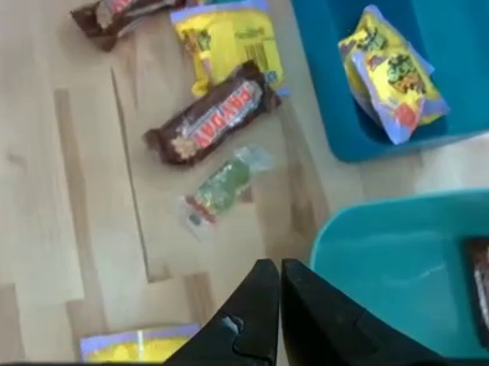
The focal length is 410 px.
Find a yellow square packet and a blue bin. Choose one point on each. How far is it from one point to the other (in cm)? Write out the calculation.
Yellow square packet: pixel (224, 30), depth ~ 31.1 cm
Blue bin: pixel (444, 20), depth ~ 32.8 cm
Gap in the image plane ~ 17.9 cm
Depth gap = 32.8 - 31.1 = 1.7 cm
Straight-line distance = sqrt(gap in the image plane**2 + depth gap**2) = sqrt(17.9**2 + 1.7**2) = 18.0 cm
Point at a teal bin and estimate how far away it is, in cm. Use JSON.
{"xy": [387, 253], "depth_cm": 31.1}
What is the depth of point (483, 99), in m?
0.305
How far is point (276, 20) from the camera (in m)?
0.335
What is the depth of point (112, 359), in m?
0.270
